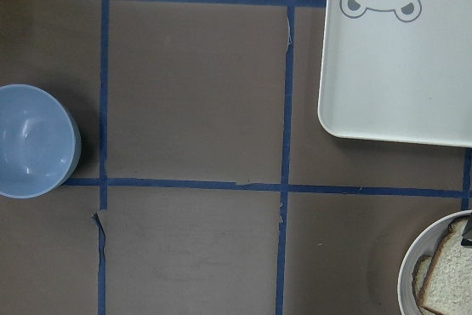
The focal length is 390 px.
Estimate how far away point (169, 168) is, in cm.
52.1
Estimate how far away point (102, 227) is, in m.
0.53
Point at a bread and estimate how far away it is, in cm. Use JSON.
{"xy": [468, 289], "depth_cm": 48.8}
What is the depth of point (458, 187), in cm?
52.3
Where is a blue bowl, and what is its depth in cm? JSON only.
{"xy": [40, 140], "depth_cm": 51.0}
